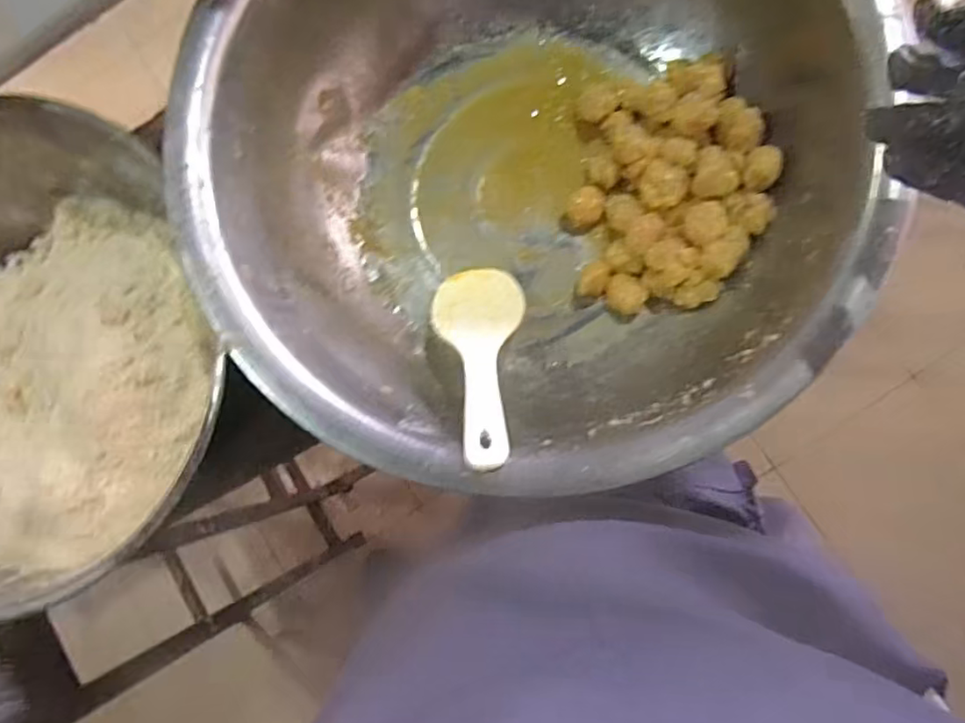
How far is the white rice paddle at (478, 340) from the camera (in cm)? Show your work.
Endpoints: (493, 268), (471, 468)
Real span: about 12.7 cm
Span in pixels = sqrt((493 - 471)^2 + (468 - 268)^2) = 201 px
Focal length: about 610 px
Distance = focal length * real span / span in pixels = 610 * 12.7 / 201 = 38.5 cm
